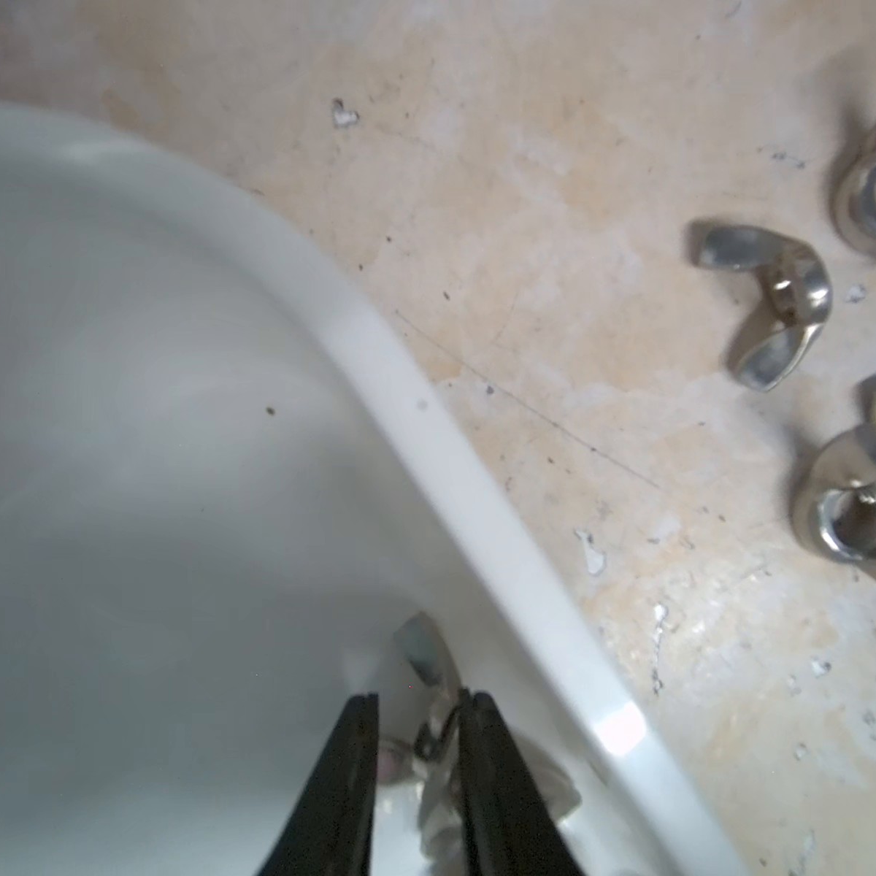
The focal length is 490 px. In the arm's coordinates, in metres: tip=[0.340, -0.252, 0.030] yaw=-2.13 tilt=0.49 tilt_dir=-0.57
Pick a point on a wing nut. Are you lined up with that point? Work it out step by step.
Wing nut: at (421, 655)
Where the gripper would land: (430, 693)
Error right in the image: about -0.002 m
Error up in the image: about 0.007 m
Image right, in the arm's axes = (cos(yaw), sin(yaw)) = (cos(-2.13), sin(-2.13)) = (-0.531, -0.848)
Image up, in the arm's axes = (-sin(yaw), cos(yaw)) = (0.848, -0.531)
Move = error right * image right + error up * image up = -0.002 * (-0.531, -0.848) + 0.007 * (0.848, -0.531) = (0.007, -0.002) m
New position = tip + move = (0.340, -0.252) + (0.007, -0.002) = (0.347, -0.254) m
Length of the move = sqrt(0.007^2 + (-0.002)^2) = 0.007 m
Lined up (within 0.02 m)? 0.007 < 0.02, so yes
